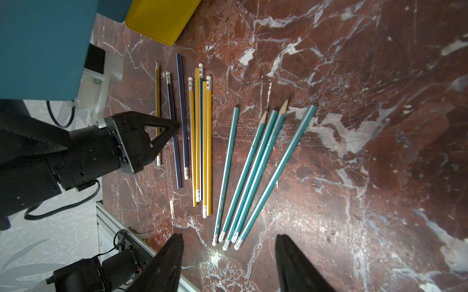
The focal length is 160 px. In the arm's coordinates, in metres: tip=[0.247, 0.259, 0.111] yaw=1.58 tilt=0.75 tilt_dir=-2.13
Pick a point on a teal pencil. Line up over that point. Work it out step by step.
Teal pencil: at (311, 110)
Going straight down, the gripper lands at: (289, 190)
Error right in the picture ≈ 0.019 m
Error up in the picture ≈ 0.077 m
Picture right, in the arm's axes = (cos(yaw), sin(yaw)) = (cos(1.58), sin(1.58)) = (-0.009, 1.000)
Picture up, in the arm's axes = (-sin(yaw), cos(yaw)) = (-1.000, -0.009)
Move = error right × picture right + error up × picture up = 0.019 × (-0.009, 1.000) + 0.077 × (-1.000, -0.009) = (-0.077, 0.018) m
Target = tip + move = (0.247, 0.259) + (-0.077, 0.018) = (0.170, 0.277) m
Distance to move = √((-0.077)² + 0.018²) = 0.079 m
Lined up already (within 0.02 m)? 0.079 ≥ 0.02, so no
